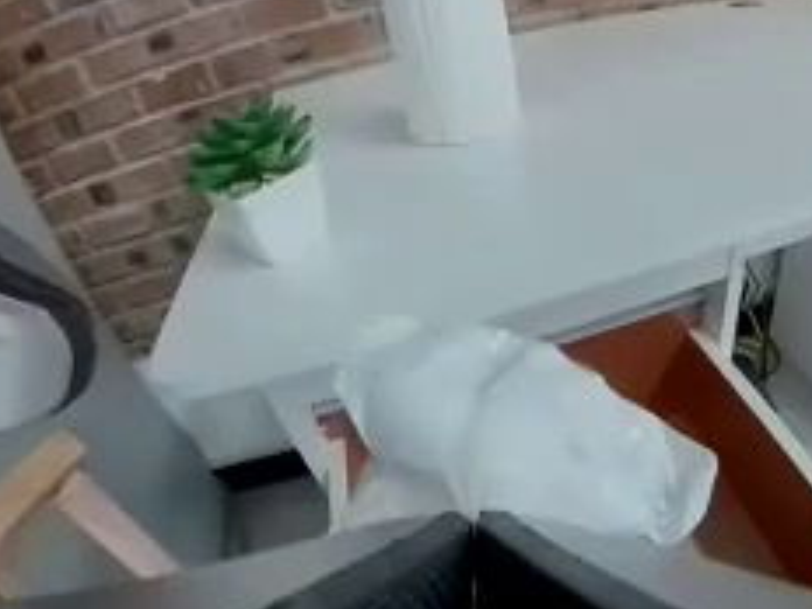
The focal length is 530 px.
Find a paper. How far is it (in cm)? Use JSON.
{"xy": [523, 428], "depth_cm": 12.2}
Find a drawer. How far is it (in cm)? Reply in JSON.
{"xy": [771, 456], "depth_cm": 31.3}
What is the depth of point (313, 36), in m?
0.71
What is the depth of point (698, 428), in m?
0.41
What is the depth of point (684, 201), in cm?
27.6
